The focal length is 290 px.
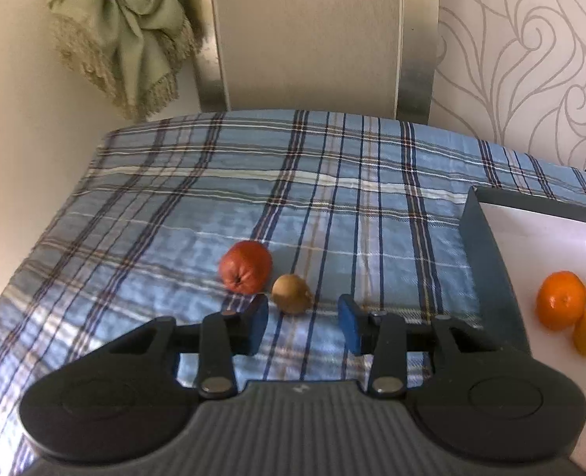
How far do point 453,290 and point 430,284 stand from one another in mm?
18

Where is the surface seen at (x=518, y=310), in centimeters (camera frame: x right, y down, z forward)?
(11.3, 3.8, 11.1)

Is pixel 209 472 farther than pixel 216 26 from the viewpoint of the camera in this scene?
No

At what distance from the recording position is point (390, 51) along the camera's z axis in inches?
13.42

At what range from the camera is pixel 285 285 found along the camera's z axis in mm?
168

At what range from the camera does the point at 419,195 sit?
25.6 centimetres

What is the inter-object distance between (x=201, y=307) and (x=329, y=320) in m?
0.08

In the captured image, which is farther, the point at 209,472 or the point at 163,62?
the point at 163,62

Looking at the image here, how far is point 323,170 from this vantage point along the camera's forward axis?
11.38 inches

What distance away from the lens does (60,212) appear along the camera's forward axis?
1.000 feet

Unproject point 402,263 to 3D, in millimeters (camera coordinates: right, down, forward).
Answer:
(78, 18, 196)

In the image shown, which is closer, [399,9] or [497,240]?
[497,240]

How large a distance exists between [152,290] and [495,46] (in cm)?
56.3

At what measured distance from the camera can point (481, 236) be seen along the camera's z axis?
0.551 ft

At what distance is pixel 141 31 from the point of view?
0.31 m

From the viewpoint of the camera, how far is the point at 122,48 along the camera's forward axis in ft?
0.99

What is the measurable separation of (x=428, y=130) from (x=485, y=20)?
0.836 ft

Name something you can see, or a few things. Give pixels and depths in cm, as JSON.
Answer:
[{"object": "white-floored tray", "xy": [490, 262], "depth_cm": 15.0}, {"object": "red fruit", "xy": [245, 271], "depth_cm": 17.5}, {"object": "brown fruit", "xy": [291, 294], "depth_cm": 16.7}, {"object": "cloth", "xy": [181, 208], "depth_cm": 26.3}]
